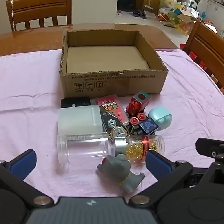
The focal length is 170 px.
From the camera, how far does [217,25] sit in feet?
11.093

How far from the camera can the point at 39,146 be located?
12.14 inches

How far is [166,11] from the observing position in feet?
10.481

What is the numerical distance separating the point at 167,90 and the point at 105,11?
2048 millimetres

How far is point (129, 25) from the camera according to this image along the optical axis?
755 millimetres

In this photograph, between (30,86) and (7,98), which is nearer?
(7,98)

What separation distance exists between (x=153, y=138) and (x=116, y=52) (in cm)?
34.9

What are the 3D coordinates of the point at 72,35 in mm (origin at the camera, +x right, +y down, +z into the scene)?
(-127, -255, 506)

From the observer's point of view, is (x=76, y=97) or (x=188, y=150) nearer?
(x=188, y=150)

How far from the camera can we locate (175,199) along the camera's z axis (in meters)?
0.058

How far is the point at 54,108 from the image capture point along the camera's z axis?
1.222ft

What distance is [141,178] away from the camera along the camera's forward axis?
26.3cm

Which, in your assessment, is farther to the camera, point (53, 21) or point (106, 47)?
point (53, 21)

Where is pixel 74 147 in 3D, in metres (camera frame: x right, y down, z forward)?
(-0.073, 0.071, 0.317)

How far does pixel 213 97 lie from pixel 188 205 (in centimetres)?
51.8

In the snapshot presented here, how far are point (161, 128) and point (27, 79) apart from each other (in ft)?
1.250

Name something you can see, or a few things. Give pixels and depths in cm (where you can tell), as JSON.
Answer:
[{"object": "red toy train", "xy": [137, 103], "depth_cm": 35.6}, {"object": "dark cube toy", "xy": [147, 125], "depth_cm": 34.1}, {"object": "capsule bottle", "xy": [140, 144], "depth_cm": 29.0}, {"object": "open cardboard box", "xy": [111, 82], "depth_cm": 37.7}, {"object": "clear jar", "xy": [84, 148]}, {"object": "teal case", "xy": [160, 117], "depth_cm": 36.7}]

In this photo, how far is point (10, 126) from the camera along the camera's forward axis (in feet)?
1.065
